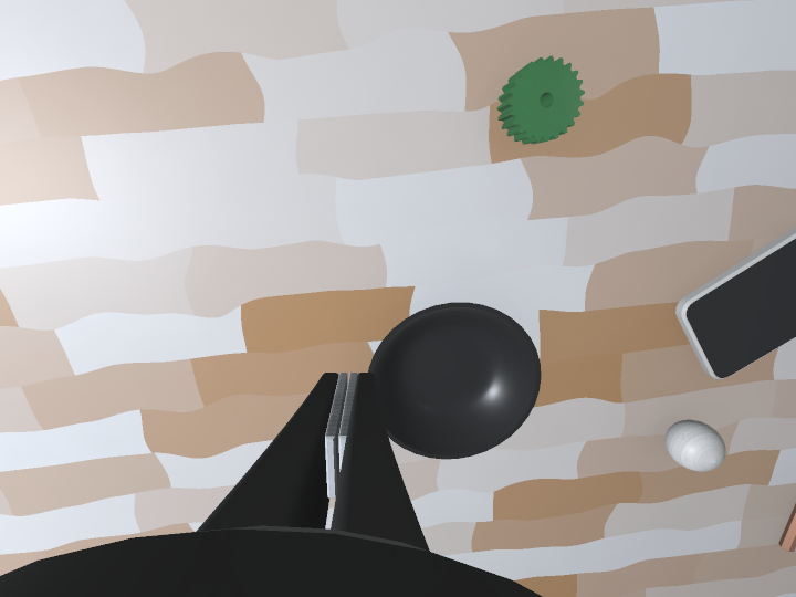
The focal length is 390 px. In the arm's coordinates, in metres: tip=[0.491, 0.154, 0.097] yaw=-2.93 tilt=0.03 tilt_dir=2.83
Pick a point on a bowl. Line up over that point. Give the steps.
Bowl: pixel (456, 379)
Spot straight below the gripper: (361, 283)
Gap right in the picture ≈ 0.062 m
Gap up in the picture ≈ -0.065 m
Picture right, in the arm's axes = (cos(yaw), sin(yaw)) = (cos(-2.93), sin(-2.93)) = (-0.978, -0.210)
Picture up, in the arm's axes = (-sin(yaw), cos(yaw)) = (0.210, -0.978)
Move = gap right × picture right + gap up × picture up = 0.062 × (-0.978, -0.210) + (-0.065) × (0.210, -0.978) = (-0.074, 0.051) m
Target = tip + move = (0.491, 0.154) + (-0.074, 0.051) = (0.417, 0.205) m
Distance to move = √((-0.074)² + 0.051²) = 0.090 m
Lined up before the move (within 0.02 m)? 0.090 ≥ 0.02, so no
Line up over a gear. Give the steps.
Gear: pixel (554, 100)
Spot straight below the gripper: (361, 283)
Gap right in the picture ≈ 0.099 m
Gap up in the picture ≈ 0.100 m
Picture right, in the arm's axes = (cos(yaw), sin(yaw)) = (cos(-2.93), sin(-2.93)) = (-0.978, -0.210)
Picture up, in the arm's axes = (-sin(yaw), cos(yaw)) = (0.210, -0.978)
Move = gap right × picture right + gap up × picture up = 0.099 × (-0.978, -0.210) + 0.100 × (0.210, -0.978) = (-0.076, -0.119) m
Target = tip + move = (0.491, 0.154) + (-0.076, -0.119) = (0.415, 0.035) m
Distance to move = √((-0.076)² + (-0.119)²) = 0.141 m
Lined up before the move (within 0.02 m)? 0.141 ≥ 0.02, so no
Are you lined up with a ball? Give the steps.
Ball: pixel (695, 446)
Spot straight below the gripper: (361, 283)
Gap right in the picture ≈ 0.219 m
Gap up in the picture ≈ -0.104 m
Picture right, in the arm's axes = (cos(yaw), sin(yaw)) = (cos(-2.93), sin(-2.93)) = (-0.978, -0.210)
Picture up, in the arm's axes = (-sin(yaw), cos(yaw)) = (0.210, -0.978)
Move = gap right × picture right + gap up × picture up = 0.219 × (-0.978, -0.210) + (-0.104) × (0.210, -0.978) = (-0.236, 0.056) m
Target = tip + move = (0.491, 0.154) + (-0.236, 0.056) = (0.255, 0.210) m
Distance to move = √((-0.236)² + 0.056²) = 0.243 m
Lined up (within 0.02 m)? 0.243 ≥ 0.02, so no
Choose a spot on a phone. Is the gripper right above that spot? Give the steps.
Phone: pixel (743, 310)
Spot straight below the gripper: (361, 283)
Gap right in the picture ≈ 0.246 m
Gap up in the picture ≈ -0.017 m
Picture right, in the arm's axes = (cos(yaw), sin(yaw)) = (cos(-2.93), sin(-2.93)) = (-0.978, -0.210)
Picture up, in the arm's axes = (-sin(yaw), cos(yaw)) = (0.210, -0.978)
Move = gap right × picture right + gap up × picture up = 0.246 × (-0.978, -0.210) + (-0.017) × (0.210, -0.978) = (-0.244, -0.035) m
Target = tip + move = (0.491, 0.154) + (-0.244, -0.035) = (0.247, 0.119) m
Distance to move = √((-0.244)² + (-0.035)²) = 0.246 m
Lined up (within 0.02 m)? 0.246 ≥ 0.02, so no
